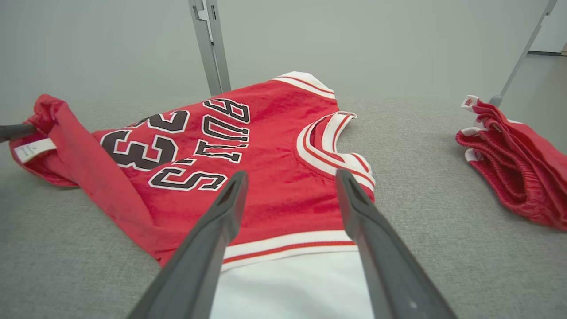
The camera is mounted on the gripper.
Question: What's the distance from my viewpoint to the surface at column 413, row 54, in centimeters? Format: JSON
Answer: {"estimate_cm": 66.5}

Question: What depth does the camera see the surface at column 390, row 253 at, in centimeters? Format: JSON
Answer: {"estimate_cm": 6.5}

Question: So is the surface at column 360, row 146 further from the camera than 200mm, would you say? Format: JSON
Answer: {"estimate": true}

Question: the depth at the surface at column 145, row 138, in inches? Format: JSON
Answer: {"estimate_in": 9.3}

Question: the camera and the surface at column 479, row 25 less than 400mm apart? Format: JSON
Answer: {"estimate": false}

